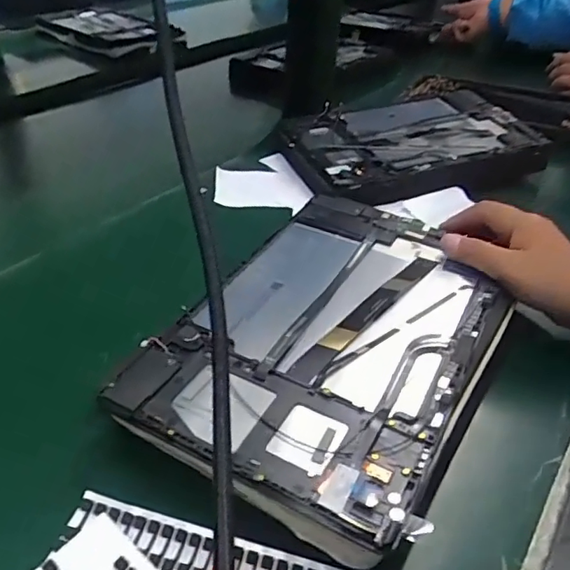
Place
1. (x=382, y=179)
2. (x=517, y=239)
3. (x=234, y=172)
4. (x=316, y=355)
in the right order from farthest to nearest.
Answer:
(x=234, y=172) > (x=382, y=179) > (x=517, y=239) > (x=316, y=355)

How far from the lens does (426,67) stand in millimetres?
979

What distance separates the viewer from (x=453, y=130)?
1.920 feet

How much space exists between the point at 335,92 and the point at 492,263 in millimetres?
581

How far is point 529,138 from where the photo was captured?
0.565m

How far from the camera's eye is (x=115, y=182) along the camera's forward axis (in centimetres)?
81.5

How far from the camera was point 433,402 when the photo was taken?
270mm

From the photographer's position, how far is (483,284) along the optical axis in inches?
13.66

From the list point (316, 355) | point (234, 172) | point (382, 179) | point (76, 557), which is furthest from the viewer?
point (234, 172)

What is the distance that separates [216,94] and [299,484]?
76.2cm

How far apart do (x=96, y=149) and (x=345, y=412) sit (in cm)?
63.7

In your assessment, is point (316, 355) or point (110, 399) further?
point (316, 355)

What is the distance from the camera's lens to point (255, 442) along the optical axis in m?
0.250

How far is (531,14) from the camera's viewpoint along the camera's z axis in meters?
0.918

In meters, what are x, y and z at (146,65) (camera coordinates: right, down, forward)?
(-0.236, -0.374, 0.948)

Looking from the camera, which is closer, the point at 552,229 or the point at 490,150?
the point at 552,229

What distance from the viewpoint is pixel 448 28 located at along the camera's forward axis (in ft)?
3.388

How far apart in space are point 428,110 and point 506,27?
46.3 cm

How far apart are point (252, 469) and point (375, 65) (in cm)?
78.4

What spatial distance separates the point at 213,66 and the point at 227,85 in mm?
36

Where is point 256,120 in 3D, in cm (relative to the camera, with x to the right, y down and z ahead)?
(-4.4, -25.6, 86.8)

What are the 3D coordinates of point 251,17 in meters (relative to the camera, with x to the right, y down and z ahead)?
(-0.092, -0.745, 1.547)

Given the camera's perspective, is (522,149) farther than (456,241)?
Yes
